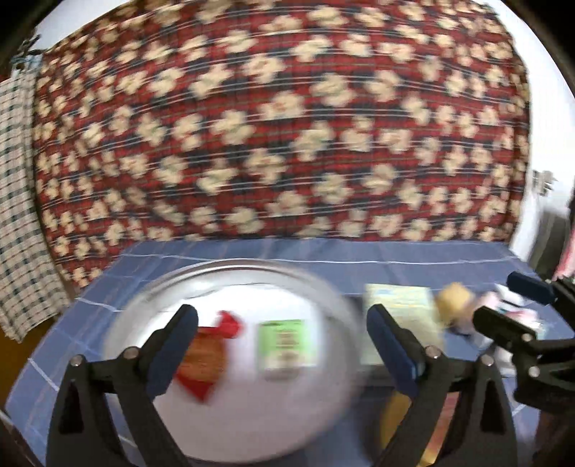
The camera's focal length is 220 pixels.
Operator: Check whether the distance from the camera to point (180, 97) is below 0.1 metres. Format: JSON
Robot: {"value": false}
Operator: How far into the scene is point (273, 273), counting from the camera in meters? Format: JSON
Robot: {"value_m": 0.310}
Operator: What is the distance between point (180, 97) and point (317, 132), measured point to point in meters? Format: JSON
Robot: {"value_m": 0.289}
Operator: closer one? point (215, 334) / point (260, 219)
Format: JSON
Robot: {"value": "point (215, 334)"}
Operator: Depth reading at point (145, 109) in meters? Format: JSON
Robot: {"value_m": 0.342}
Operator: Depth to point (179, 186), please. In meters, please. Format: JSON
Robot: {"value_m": 0.435}
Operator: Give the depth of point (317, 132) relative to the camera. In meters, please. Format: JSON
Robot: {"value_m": 0.378}
